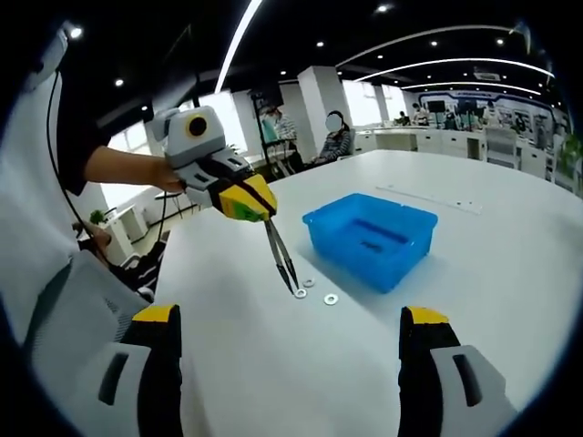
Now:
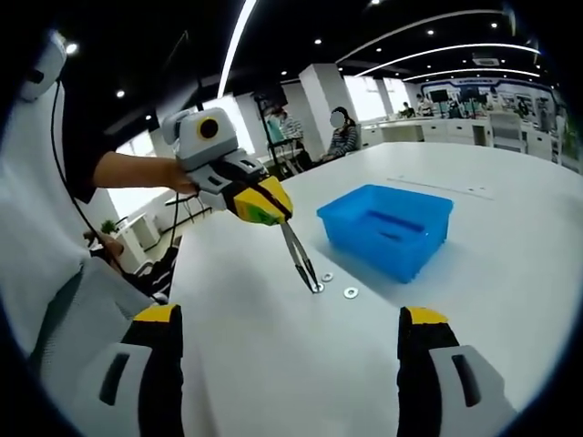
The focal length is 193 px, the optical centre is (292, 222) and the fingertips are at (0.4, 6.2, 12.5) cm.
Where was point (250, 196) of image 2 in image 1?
[236, 193]
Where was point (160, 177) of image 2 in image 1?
[148, 175]
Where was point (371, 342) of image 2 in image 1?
[351, 348]
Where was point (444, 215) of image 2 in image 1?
[428, 229]
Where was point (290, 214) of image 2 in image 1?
[274, 211]
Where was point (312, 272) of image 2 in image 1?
[294, 274]
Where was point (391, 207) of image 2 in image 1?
[377, 217]
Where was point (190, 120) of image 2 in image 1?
[180, 118]
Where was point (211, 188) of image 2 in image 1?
[198, 185]
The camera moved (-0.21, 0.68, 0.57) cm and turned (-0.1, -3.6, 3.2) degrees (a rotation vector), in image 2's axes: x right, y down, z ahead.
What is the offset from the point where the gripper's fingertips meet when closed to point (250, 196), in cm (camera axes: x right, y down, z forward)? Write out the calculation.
Same point in image 1: (236, 193)
Lens distortion: small
Without the rotation = (236, 193) rotated by (0.1, 3.6, -3.2) degrees = (247, 196)
Disparity in x = 247 − 250 = -3 px, too small to triangulate
Depth ≈ 16.7 cm
Right of the camera = (x − centre x) × depth ÷ focal length = (250 − 292) × 16.7 ÷ 193 = -3.6 cm
Down from the camera = (y − centre y) × depth ÷ focal length = (196 − 222) × 16.7 ÷ 193 = -2.2 cm
Offset = (right, down, depth) − fingertips = (-3.6, -2.2, 16.7) − (0.4, 6.2, 12.5) = (-4.0, -8.4, 4.2) cm
Between the fingers? no
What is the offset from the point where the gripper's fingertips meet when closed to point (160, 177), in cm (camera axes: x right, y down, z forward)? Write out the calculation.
Same point in image 1: (148, 175)
Lens distortion: too large to triangulate
Depth ≈ 23.5 cm
Right of the camera ≈ -19.9 cm
Down from the camera ≈ -6.9 cm
Offset = (right, down, depth) − fingertips = (-19.9, -6.9, 23.5) − (0.4, 6.2, 12.5) = (-20.3, -13.1, 11.0) cm
Between the fingers? no
